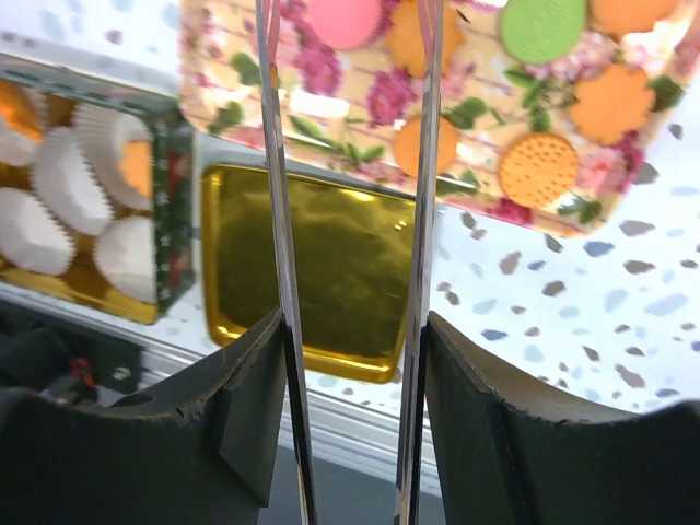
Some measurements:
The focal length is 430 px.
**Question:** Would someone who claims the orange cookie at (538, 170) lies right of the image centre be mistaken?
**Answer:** no

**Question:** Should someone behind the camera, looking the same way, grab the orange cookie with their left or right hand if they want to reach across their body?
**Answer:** left

